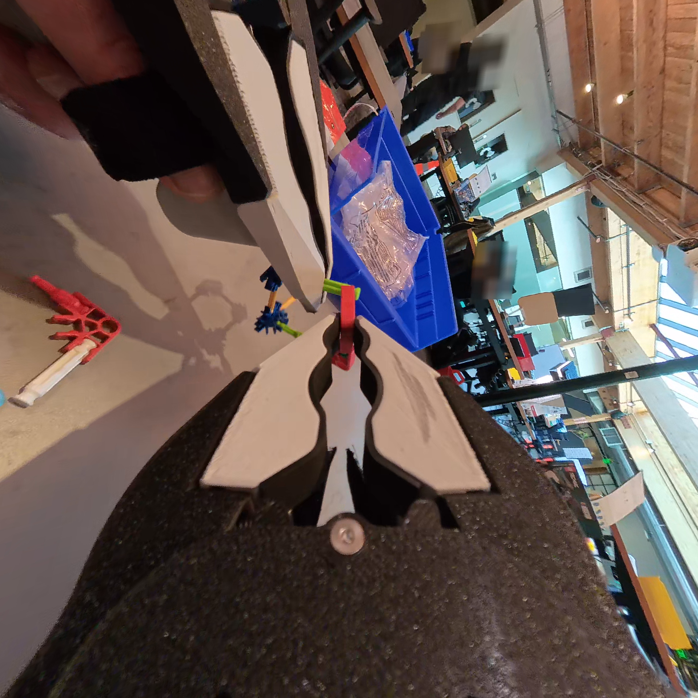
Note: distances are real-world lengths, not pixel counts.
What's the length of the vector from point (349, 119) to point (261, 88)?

about 3405 mm

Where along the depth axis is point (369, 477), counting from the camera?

about 79 mm

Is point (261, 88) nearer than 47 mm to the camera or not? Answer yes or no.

no

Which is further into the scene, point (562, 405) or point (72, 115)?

point (562, 405)

